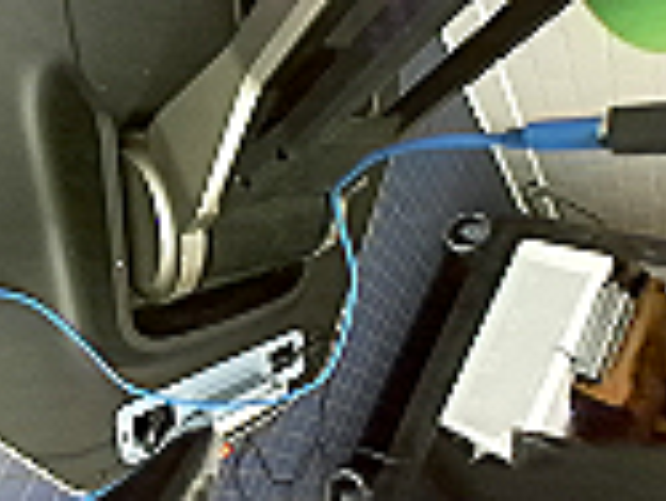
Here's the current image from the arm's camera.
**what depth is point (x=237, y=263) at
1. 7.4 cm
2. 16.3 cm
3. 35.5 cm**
3

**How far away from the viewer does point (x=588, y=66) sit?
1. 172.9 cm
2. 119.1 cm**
2

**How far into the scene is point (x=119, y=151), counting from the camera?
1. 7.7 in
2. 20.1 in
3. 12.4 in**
3

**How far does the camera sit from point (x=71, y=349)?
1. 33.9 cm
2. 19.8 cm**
1

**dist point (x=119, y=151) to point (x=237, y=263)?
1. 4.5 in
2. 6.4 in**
1

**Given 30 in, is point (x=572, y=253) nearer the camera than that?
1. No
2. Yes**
1

